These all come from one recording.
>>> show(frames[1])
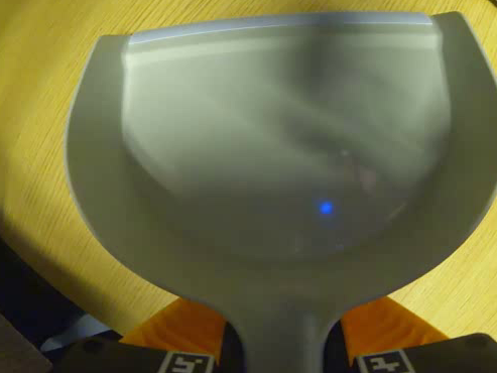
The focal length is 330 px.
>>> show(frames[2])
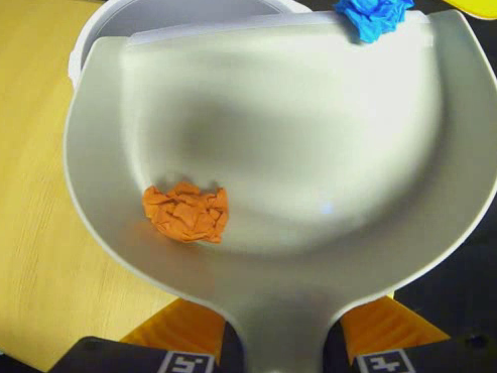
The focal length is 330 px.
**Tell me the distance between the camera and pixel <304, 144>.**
The estimated depth of pixel <304, 144> from the camera is 16.3 centimetres.

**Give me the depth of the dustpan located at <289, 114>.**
From the look of it, the dustpan located at <289, 114> is 16.3 centimetres from the camera.

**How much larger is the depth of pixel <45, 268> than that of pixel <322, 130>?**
The range offset of pixel <45, 268> beyond pixel <322, 130> is 23.0 centimetres.

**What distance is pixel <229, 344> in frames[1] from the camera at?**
Along the camera's viewing axis, pixel <229, 344> in frames[1] is 9.6 centimetres out.

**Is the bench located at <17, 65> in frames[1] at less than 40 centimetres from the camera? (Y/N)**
Y

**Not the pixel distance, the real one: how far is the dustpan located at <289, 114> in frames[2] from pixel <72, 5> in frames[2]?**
The distance of the dustpan located at <289, 114> in frames[2] from pixel <72, 5> in frames[2] is about 63.8 centimetres.

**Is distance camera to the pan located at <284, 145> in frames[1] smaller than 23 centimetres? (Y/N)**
Y

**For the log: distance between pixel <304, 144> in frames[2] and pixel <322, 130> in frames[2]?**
The distance from pixel <304, 144> in frames[2] to pixel <322, 130> in frames[2] is 1.3 centimetres.

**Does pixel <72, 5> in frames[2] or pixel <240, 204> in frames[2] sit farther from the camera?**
Between pixel <72, 5> in frames[2] and pixel <240, 204> in frames[2], the greater distance from the camera belongs to pixel <72, 5> in frames[2].

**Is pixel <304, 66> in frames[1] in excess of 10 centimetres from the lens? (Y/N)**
Y

